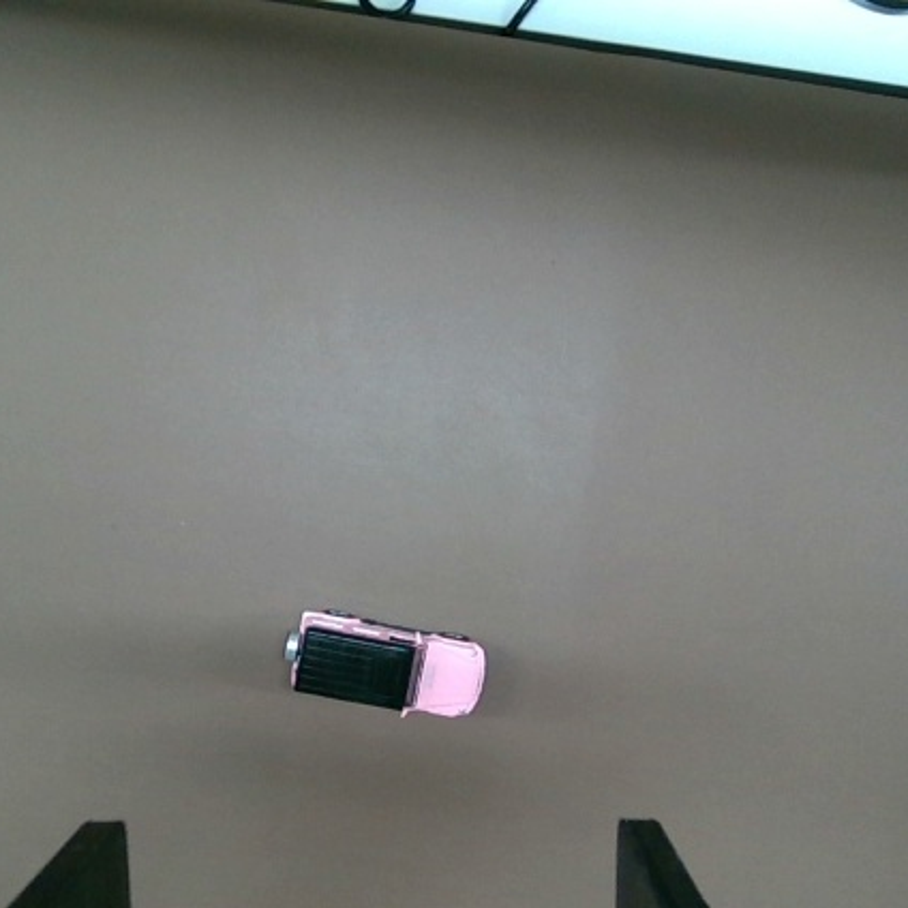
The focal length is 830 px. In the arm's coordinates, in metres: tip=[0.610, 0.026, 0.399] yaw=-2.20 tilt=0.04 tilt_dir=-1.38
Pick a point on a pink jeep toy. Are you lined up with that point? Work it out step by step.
Pink jeep toy: pixel (350, 658)
Spot straight below the gripper: (395, 581)
Gap right in the picture ≈ -0.029 m
Gap up in the picture ≈ -0.042 m
Picture right, in the arm's axes = (cos(yaw), sin(yaw)) = (cos(-2.20), sin(-2.20)) = (-0.589, -0.808)
Picture up, in the arm's axes = (-sin(yaw), cos(yaw)) = (0.808, -0.589)
Move = gap right · picture right + gap up · picture up = -0.029 · (-0.589, -0.808) + (-0.042) · (0.808, -0.589) = (-0.017, 0.048) m
Goal = tip + move = (0.610, 0.026) + (-0.017, 0.048) = (0.593, 0.074) m
Length of the move = √((-0.017)² + 0.048²) = 0.051 m
Lined up (within 0.02 m)? 0.051 ≥ 0.02, so no
